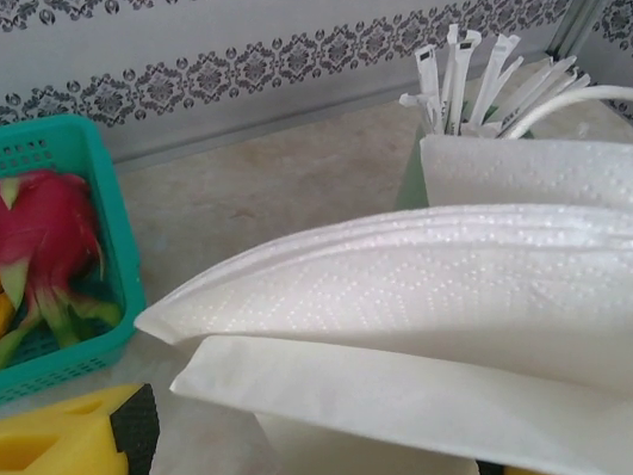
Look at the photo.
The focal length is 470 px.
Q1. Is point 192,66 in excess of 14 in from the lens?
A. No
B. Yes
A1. B.

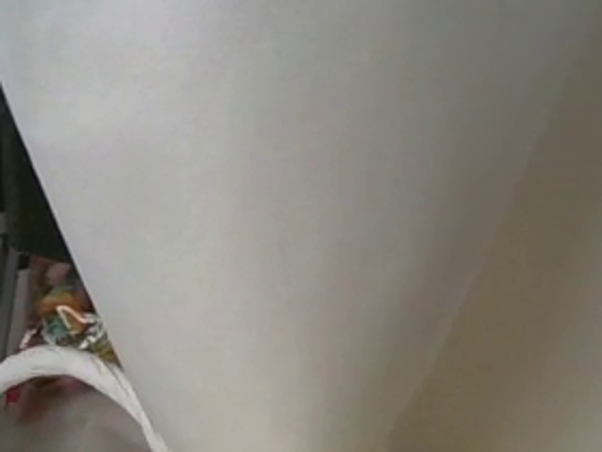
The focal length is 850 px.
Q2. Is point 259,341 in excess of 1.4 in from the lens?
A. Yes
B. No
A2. A.

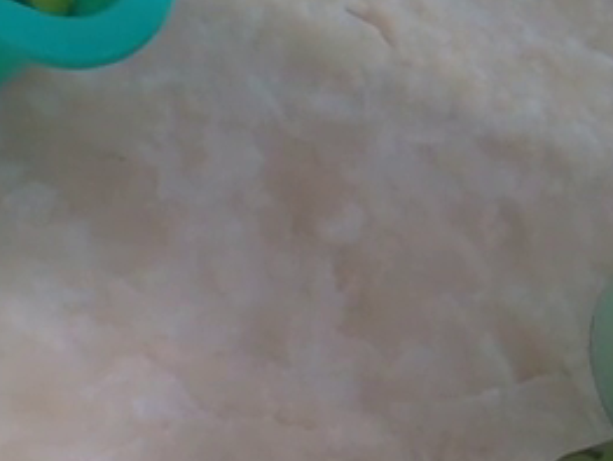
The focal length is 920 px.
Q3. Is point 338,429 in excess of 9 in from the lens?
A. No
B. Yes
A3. B.

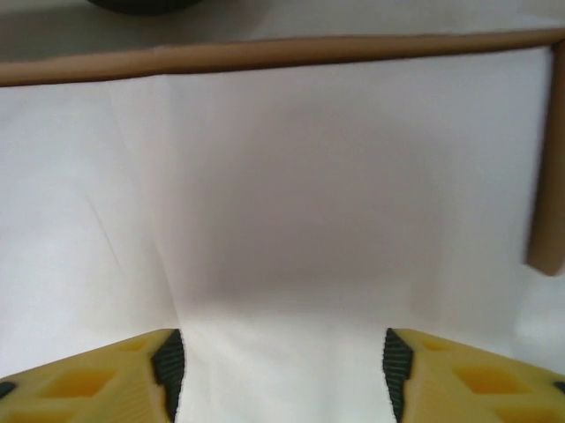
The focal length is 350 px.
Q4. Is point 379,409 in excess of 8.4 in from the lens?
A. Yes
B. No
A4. B.

